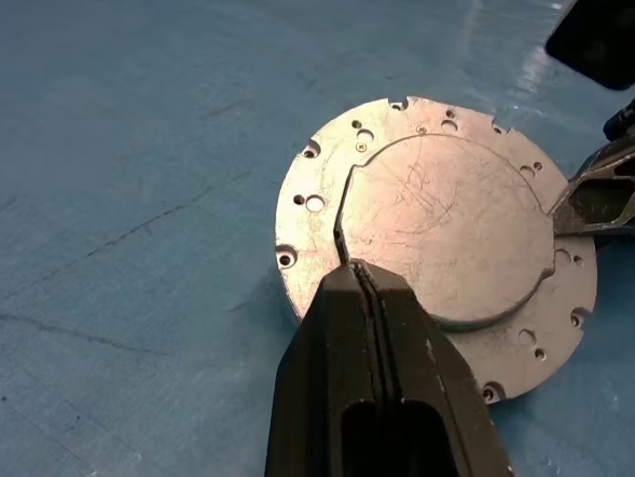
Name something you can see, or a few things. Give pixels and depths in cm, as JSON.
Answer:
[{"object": "lid", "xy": [449, 213], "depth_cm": 11.8}]

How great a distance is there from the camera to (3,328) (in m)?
0.13

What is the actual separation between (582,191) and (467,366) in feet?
0.31

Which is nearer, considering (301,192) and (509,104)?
(301,192)

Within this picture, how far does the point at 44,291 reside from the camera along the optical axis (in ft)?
0.47

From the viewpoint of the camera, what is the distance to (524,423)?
0.12 metres

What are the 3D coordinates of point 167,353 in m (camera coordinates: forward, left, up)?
(0.132, 0.047, -0.036)

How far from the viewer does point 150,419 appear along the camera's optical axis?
4.66 inches

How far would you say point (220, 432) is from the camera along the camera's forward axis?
0.12 meters

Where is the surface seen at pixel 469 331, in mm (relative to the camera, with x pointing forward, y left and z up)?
(111, -40, -24)

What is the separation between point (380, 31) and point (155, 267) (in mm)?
259

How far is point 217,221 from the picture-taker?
0.17 metres

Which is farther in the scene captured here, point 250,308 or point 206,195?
point 206,195

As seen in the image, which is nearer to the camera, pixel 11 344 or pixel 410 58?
pixel 11 344

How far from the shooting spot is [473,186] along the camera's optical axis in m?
0.12

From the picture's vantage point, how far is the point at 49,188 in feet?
0.59

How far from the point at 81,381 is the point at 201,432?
1.56 inches

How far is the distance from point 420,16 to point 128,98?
9.73 inches
